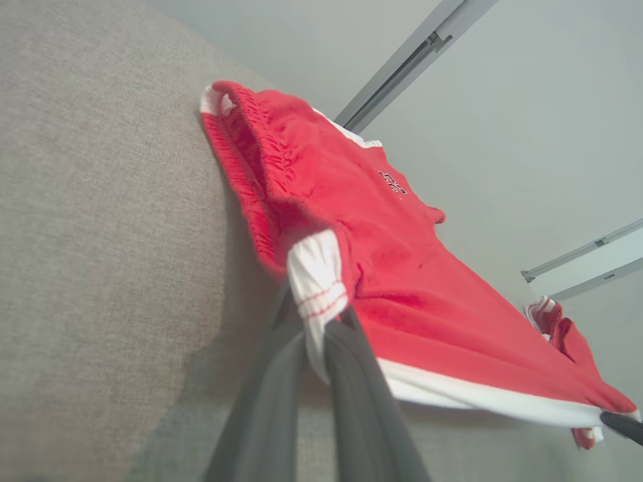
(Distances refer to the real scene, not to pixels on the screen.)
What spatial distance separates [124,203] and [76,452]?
96mm

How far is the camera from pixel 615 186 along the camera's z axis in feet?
2.864

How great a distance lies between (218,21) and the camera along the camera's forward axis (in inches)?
19.84

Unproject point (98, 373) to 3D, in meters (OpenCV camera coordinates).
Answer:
(-0.076, 0.045, 0.111)

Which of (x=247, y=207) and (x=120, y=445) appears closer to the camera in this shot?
(x=120, y=445)

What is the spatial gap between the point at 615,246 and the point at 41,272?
1376 millimetres

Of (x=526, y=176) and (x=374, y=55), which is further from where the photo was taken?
(x=526, y=176)

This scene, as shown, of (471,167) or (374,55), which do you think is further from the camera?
(471,167)

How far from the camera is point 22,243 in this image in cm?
11.5

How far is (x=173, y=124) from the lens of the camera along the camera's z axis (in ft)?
0.638

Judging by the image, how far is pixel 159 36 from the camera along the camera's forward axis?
239mm

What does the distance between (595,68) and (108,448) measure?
890 millimetres

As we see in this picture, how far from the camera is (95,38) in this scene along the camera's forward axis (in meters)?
0.193

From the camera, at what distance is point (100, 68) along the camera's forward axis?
0.593ft

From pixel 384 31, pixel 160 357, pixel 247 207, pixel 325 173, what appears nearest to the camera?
pixel 160 357

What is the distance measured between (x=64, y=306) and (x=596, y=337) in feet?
4.321

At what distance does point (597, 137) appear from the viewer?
0.749 m

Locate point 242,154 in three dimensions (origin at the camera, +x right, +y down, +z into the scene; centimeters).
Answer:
(-4.8, -5.2, 20.1)

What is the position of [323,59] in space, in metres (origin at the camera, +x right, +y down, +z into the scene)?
(0.004, -0.318, 0.573)

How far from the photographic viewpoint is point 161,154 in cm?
17.5

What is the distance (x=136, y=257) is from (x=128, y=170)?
0.048 meters

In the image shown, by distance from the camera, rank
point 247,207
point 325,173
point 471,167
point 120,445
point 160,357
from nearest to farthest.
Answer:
point 120,445, point 160,357, point 247,207, point 325,173, point 471,167

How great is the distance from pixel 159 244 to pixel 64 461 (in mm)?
84
